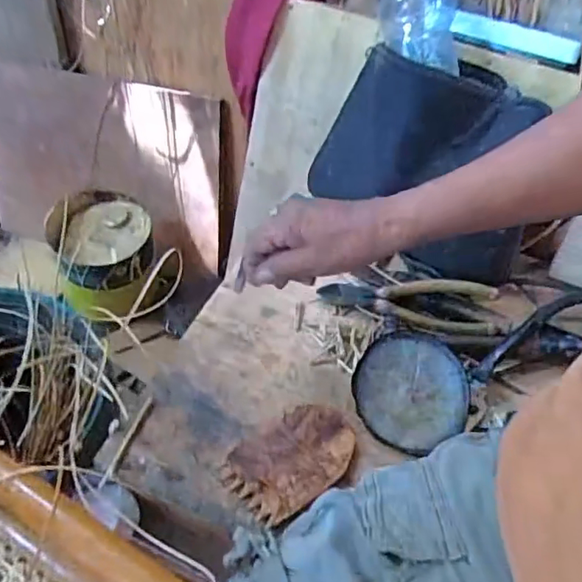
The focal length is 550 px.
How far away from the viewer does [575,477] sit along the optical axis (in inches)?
11.33

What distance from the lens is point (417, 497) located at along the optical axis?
0.332m

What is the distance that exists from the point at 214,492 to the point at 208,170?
1.990 feet

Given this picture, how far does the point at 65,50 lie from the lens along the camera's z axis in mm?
969

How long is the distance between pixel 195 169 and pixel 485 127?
537 millimetres

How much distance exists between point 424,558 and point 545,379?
0.849 ft

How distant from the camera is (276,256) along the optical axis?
43.3 centimetres

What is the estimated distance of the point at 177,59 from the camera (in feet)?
2.937

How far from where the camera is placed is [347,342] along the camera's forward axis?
0.522m

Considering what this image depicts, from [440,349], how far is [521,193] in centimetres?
15.4

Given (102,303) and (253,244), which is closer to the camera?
(253,244)

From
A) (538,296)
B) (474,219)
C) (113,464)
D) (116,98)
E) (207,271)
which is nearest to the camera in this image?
(474,219)

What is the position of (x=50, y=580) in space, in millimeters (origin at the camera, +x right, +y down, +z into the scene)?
(-140, 169, 321)

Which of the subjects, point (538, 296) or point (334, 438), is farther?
point (538, 296)

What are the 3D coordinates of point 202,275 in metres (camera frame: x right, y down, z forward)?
(-0.166, -0.030, 1.029)

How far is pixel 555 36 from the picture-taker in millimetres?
584

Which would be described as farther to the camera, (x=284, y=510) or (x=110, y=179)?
(x=110, y=179)

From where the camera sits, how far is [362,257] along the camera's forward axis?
0.409m

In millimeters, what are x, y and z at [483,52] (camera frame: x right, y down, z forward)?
(208, -257, 594)

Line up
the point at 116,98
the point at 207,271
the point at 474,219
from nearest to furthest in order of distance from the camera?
1. the point at 474,219
2. the point at 116,98
3. the point at 207,271

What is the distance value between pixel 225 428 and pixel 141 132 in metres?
0.645

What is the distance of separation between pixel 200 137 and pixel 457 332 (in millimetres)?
563

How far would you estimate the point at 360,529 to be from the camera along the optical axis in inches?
12.76
